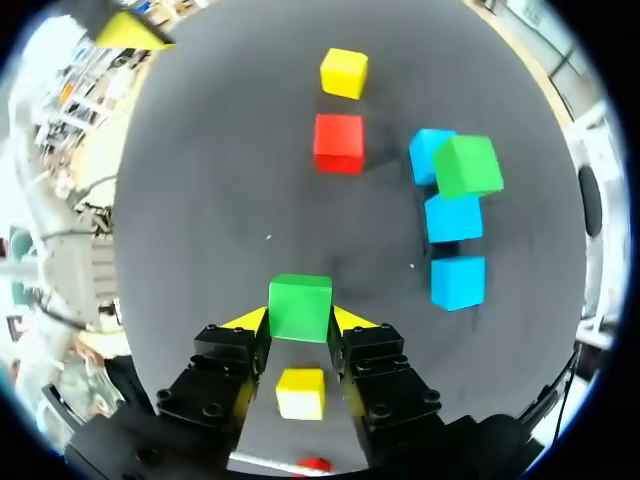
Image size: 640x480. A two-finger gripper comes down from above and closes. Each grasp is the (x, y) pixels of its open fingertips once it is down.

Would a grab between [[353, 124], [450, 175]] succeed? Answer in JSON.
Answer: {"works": false, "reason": "finger_hits_object"}

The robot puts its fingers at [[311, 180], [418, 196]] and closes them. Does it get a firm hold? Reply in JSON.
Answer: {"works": false, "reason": "slips"}

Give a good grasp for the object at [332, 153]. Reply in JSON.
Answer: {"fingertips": [[302, 149], [376, 151]]}

